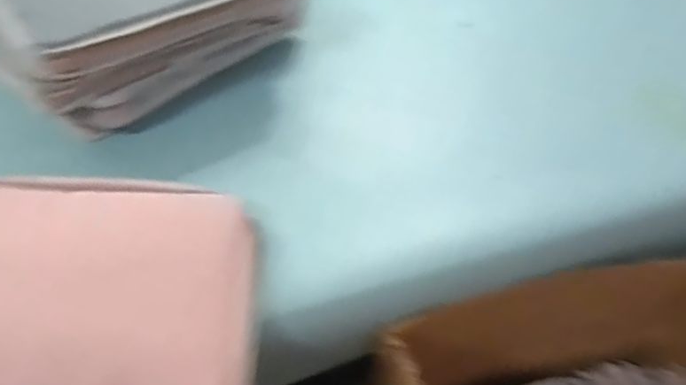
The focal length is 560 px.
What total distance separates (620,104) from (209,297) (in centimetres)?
44.7

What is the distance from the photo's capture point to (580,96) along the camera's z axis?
61.3 cm

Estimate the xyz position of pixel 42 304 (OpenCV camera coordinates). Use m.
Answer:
(-0.207, 0.076, 0.358)

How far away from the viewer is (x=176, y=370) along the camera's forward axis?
0.355 meters

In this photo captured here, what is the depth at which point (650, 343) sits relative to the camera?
2.351ft

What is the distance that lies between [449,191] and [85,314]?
34.1cm

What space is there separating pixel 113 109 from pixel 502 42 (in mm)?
423

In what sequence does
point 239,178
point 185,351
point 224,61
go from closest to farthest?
point 185,351 → point 239,178 → point 224,61

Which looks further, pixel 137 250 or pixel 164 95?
pixel 164 95

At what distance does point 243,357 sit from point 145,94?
0.291 metres

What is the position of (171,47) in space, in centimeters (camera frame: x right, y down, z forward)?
(-16.4, -13.8, 52.3)

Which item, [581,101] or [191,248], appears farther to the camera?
[581,101]

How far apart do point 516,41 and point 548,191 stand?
0.207 metres

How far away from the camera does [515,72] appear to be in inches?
25.04

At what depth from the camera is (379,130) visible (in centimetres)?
58.7

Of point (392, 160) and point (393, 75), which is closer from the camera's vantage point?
point (392, 160)

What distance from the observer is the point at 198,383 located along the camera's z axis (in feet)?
1.161

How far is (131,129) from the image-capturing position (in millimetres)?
547

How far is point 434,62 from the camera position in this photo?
0.641 m

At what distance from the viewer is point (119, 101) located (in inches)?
20.39

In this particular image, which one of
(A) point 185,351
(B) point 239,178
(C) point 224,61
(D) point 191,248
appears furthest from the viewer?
(C) point 224,61

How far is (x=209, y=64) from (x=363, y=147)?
0.587ft

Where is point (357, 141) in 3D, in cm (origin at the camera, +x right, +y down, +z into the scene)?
(1.2, -5.1, 57.9)
